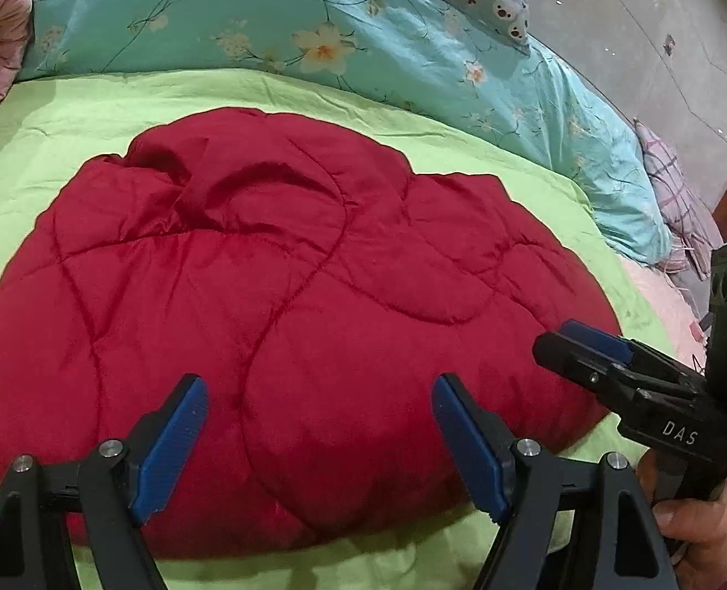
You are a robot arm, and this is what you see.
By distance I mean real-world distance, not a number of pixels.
distance from point (36, 288) to point (64, 474) is roughly 0.119 m
Point (64, 474) has a depth from the camera of 0.051 m.
Comparing how far point (183, 337) and point (335, 60) are from the camera, the farther is point (335, 60).
The distance between the lens and point (36, 288) is 0.113 m.
The distance between the lens and point (588, 437) is 0.265 m.
Point (321, 126) has a depth from the camera of 0.239 m.
Between point (183, 337) and point (321, 126), the distance is 0.190 m.
In this image, the depth of point (180, 371) is roughly 0.122 m.
